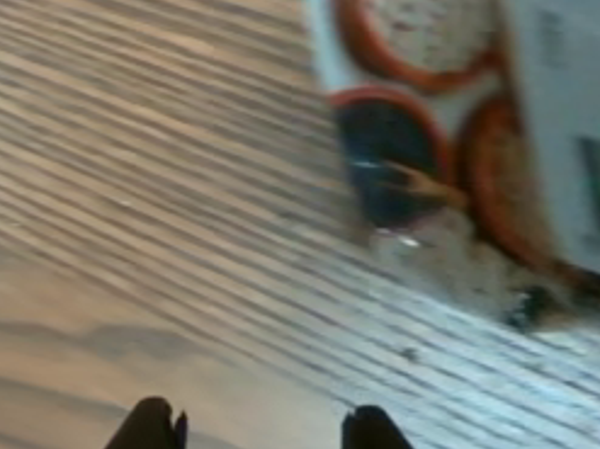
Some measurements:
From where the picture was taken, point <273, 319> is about 13.2 cm away.
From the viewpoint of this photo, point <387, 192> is 11.3 cm away.
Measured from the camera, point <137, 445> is 8.2 cm away.
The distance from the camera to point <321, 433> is 13.6 cm.
